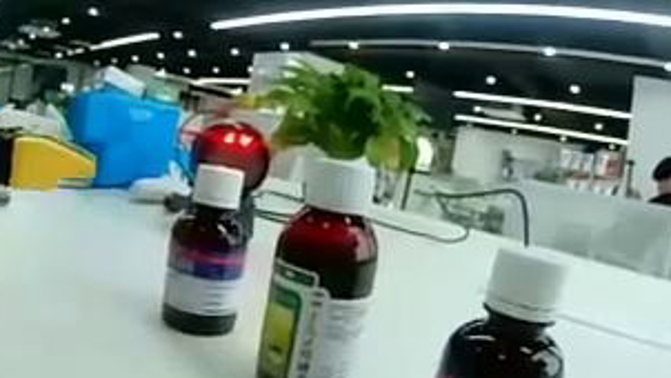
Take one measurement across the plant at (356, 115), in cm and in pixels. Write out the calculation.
Actual size ≈ 32.5 cm
Edges: (265, 97), (418, 127)
Size in the image = √((418 − 265)² + (127 − 97)²) = 156 px
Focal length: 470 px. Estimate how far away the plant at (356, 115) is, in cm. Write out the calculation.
Depth = focal length × actual size / size in the image = 470 × 32.5 / 156 = 97.9 cm
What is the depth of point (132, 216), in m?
0.554
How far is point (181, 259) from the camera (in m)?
0.266
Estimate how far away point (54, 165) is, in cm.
22.1
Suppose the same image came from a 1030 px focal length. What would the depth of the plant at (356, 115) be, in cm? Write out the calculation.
Depth = focal length × actual size / size in the image = 1030 × 32.5 / 156 = 214.6 cm
